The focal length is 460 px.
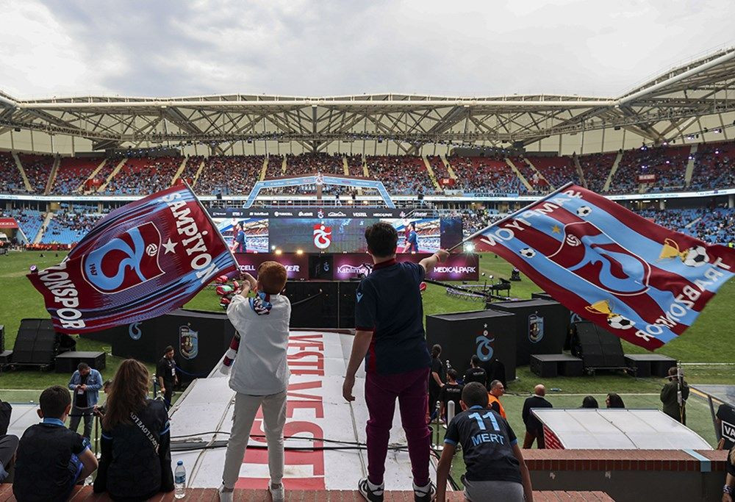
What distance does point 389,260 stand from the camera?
3.15 meters

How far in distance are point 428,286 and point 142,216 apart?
23.4 meters

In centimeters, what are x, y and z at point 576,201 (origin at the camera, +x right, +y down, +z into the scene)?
(245, -58, 539)

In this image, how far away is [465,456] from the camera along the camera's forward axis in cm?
298

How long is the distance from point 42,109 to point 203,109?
16699 millimetres

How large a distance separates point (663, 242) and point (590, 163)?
69785mm

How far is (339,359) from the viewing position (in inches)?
333

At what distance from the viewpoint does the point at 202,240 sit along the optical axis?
523 cm

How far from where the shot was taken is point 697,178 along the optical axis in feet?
184

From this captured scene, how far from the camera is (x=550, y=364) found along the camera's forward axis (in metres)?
11.5

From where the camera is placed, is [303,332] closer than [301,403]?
No

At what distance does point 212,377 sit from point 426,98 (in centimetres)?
4817

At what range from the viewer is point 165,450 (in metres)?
3.24

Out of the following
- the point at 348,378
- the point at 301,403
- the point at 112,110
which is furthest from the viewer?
the point at 112,110

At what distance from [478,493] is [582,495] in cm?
116

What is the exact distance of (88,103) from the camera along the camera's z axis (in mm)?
48281

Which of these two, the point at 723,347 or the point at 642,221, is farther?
the point at 723,347

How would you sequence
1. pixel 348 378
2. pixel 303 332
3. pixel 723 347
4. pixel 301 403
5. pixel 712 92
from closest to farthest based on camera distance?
1. pixel 348 378
2. pixel 301 403
3. pixel 303 332
4. pixel 723 347
5. pixel 712 92

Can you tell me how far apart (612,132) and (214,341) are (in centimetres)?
7199

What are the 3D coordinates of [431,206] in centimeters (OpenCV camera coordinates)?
(770, -537, 5522)

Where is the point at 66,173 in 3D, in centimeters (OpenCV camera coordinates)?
(-4146, -1073, 6353)

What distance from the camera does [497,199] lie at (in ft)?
195
